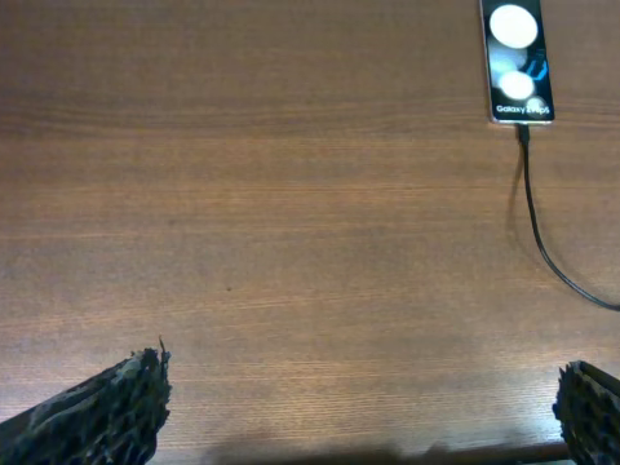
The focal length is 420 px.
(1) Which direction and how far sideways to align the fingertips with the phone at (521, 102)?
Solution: right: 0.162 meters
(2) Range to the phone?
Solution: ~0.453 meters
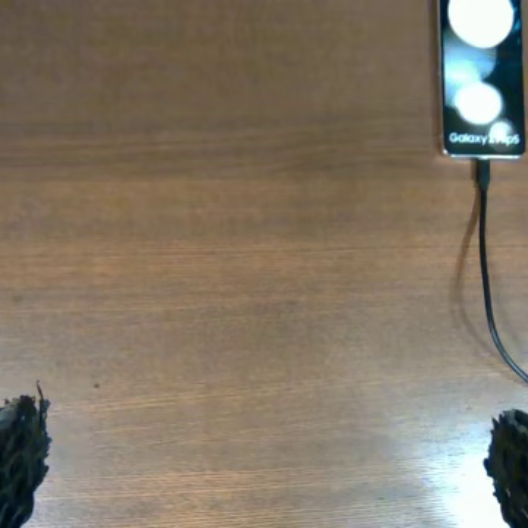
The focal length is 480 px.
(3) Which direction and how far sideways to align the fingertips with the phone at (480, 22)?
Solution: right: 0.164 meters
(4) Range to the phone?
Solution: ~0.385 meters
